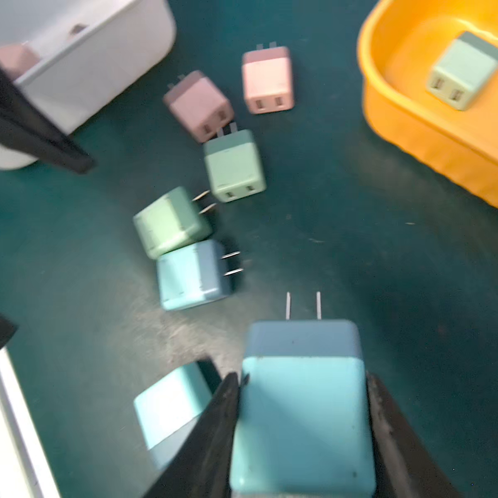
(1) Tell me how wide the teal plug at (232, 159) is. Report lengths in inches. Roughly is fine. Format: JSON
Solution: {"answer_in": 2}
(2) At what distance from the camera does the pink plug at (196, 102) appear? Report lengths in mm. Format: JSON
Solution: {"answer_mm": 249}
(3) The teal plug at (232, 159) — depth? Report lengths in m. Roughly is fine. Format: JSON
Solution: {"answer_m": 0.23}
